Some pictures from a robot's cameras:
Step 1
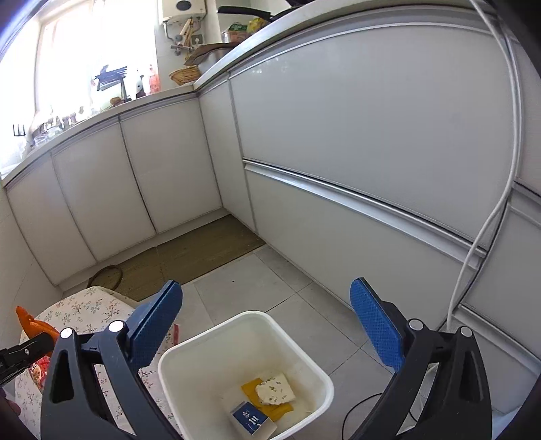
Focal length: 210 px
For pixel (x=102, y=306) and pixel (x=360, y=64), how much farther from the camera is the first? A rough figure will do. 15 cm.
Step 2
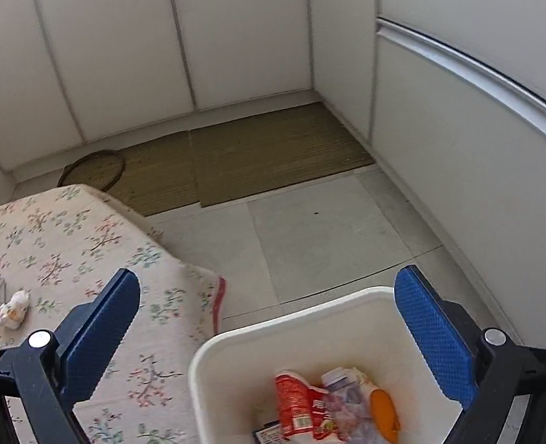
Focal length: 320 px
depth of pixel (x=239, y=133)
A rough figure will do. 100 cm.
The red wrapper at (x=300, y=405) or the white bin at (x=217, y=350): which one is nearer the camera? The white bin.
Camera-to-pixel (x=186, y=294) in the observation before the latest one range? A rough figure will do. 75 cm.
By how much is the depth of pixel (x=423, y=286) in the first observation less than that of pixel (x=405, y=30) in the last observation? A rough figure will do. 17 cm.
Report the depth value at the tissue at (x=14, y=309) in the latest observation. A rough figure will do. 28 cm.
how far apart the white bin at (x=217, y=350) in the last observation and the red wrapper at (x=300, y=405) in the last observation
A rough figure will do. 15 cm.
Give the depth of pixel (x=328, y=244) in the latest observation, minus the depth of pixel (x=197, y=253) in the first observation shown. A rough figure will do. -29 cm.
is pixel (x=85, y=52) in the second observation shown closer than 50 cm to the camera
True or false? False.
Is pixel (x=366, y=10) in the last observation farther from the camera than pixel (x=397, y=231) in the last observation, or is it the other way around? Pixel (x=397, y=231) in the last observation.
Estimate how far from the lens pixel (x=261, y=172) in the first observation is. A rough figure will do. 64 cm.
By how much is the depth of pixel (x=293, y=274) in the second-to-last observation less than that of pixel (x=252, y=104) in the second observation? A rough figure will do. 24 cm.
